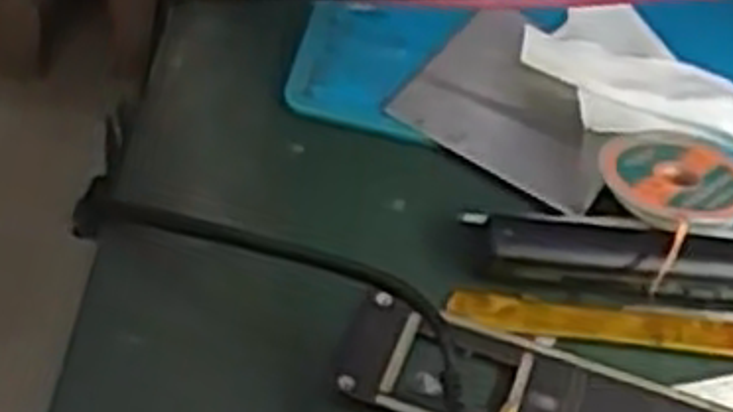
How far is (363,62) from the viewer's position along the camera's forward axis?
0.408 metres

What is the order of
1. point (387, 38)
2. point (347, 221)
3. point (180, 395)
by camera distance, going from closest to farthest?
point (180, 395), point (347, 221), point (387, 38)

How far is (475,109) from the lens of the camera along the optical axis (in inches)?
15.66

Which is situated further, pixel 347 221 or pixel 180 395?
pixel 347 221

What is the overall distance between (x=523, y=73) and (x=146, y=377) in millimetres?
153

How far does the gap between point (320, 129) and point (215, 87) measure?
0.034m

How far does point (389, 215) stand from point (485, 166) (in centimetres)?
3.3

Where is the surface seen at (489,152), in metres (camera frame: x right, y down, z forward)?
(0.036, -0.016, 0.388)

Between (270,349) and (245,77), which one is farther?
(245,77)

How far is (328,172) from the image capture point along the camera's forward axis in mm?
383

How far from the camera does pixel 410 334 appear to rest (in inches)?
13.60

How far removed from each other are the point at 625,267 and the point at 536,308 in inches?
1.03

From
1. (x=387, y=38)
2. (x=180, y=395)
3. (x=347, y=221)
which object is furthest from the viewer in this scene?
(x=387, y=38)

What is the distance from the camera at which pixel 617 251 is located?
1.162 feet

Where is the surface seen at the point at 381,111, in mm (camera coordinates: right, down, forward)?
(4, -28, 396)

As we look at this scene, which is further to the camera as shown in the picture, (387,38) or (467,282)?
(387,38)

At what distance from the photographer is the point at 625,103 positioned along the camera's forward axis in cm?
40.2

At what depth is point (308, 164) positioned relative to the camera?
15.14 inches

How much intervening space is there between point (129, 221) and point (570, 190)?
0.124m

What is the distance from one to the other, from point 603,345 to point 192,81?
144 mm

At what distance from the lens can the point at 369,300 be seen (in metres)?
0.351

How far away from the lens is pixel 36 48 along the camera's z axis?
4.368 ft

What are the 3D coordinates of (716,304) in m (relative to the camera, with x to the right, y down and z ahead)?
(0.093, 0.026, 0.357)
